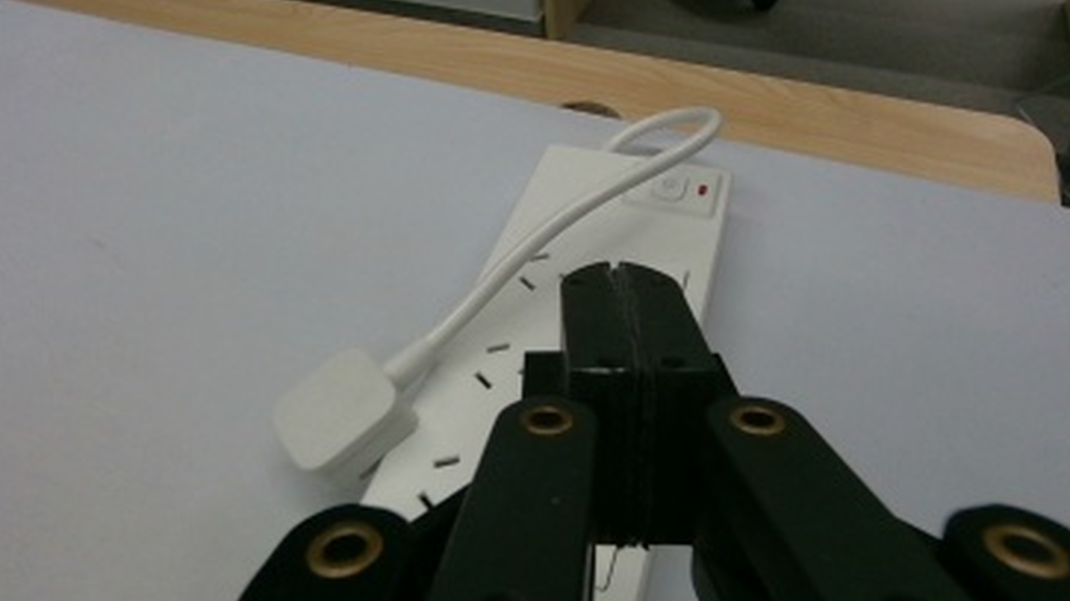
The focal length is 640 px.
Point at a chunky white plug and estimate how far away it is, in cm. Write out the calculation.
Location: (346, 419)
Opposite edges: (293, 461), (388, 377)
Span in pixels = √((388 - 293)² + (461 - 377)²) = 127 px
Real span ≈ 3.6 cm
Depth = focal length × real span / span in pixels = 640 × 3.6 / 127 = 18.1 cm
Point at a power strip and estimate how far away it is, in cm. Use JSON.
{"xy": [652, 228], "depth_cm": 25.7}
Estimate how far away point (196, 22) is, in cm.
49.1
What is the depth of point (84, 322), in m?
0.273
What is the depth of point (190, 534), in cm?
21.1
